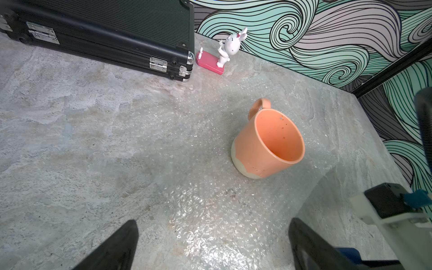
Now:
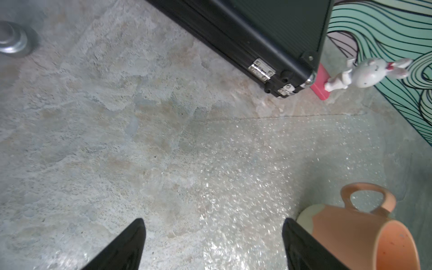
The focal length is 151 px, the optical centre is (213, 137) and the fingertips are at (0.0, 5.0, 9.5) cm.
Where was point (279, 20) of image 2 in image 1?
[154, 30]
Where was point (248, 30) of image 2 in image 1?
[131, 40]
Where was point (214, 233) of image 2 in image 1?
[164, 182]
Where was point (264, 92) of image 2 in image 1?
[172, 80]
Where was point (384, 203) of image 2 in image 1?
[262, 103]
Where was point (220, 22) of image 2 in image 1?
[113, 43]
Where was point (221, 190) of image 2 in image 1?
[159, 151]
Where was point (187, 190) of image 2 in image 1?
[129, 160]
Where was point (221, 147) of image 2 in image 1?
[149, 123]
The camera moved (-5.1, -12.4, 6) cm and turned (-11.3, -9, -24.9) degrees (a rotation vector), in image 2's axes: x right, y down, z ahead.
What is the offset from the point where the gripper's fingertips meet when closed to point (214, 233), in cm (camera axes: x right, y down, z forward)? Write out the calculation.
Same point in image 1: (164, 182)
Lens distortion: small
Corrected for the turn = (164, 182) rotated by (11.3, 9, 24.9) degrees = (182, 133)
Parallax in y = 133 - 233 = -100 px
Pixels from centre = 133 - 137 = -4 px
Depth = (focal length · move down - pixels from centre · move ahead) / parallax = (151 · (-12.4) - (-4) · 6) / (-100) = (-1872.4 - (-24)) / (-100) = -1848.4 / (-100) = 18.5 cm
Right of the camera ≈ 0.2 cm
Down from the camera ≈ 11.0 cm
From the fingertips = (right, down, depth) - fingertips = (0.2, 11.0, 18.5) - (0.0, 5.0, 9.5) = (0.2, 6.0, 9.0) cm
Between the fingers? no
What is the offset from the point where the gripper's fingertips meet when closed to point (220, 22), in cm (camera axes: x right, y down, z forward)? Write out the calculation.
Same point in image 1: (113, 43)
Lens distortion: small
Corrected for the turn = (113, 43) rotated by (11.3, 9, 24.9) degrees = (188, -29)
Parallax in y = -29 - 22 = -51 px
Pixels from centre = -29 - 137 = -166 px
Depth = (focal length · move down - pixels from centre · move ahead) / parallax = (151 · (-12.4) - (-166) · 6) / (-51) = (-1872.4 - (-996)) / (-51) = -876.4 / (-51) = 17.2 cm
Right of the camera ≈ 0.9 cm
Down from the camera ≈ -12.2 cm
From the fingertips = (right, down, depth) - fingertips = (0.9, -12.2, 17.2) - (0.0, 5.0, 9.5) = (0.9, -17.2, 7.7) cm
Between the fingers? no
